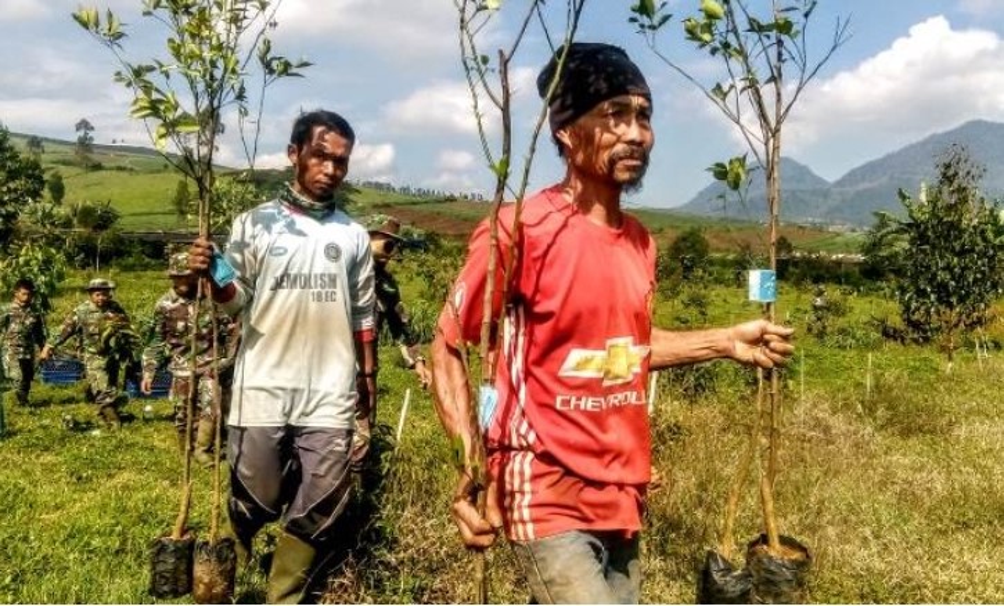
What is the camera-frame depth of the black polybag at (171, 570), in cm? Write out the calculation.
Edge pixels: (170, 535), (170, 597)
Physical size across the line of sight: about 27.0 cm
Apparent size = 597 - 535 = 62 px
Focal length: about 890 px
Depth = focal length * physical size / apparent size = 890 * 27.0 / 62 = 387.6 cm
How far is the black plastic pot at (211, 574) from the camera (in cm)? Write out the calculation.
Edge pixels: (216, 538), (212, 603)
Physical size across the line of sight: about 28.0 cm
Apparent size = sqrt((216 - 212)^2 + (603 - 538)^2) = 65 px
Depth = focal length * physical size / apparent size = 890 * 28.0 / 65 = 383.4 cm
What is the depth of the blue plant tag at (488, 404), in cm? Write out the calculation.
Edge pixels: (488, 383), (484, 431)
Physical size across the line of sight: about 11.1 cm
Apparent size = sqrt((488 - 484)^2 + (431 - 383)^2) = 48 px
Depth = focal length * physical size / apparent size = 890 * 11.1 / 48 = 205.8 cm
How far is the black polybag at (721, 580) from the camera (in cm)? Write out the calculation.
Edge pixels: (698, 580), (751, 580)
Physical size across the line of sight: about 19.5 cm
Apparent size = 751 - 698 = 53 px
Depth = focal length * physical size / apparent size = 890 * 19.5 / 53 = 327.5 cm
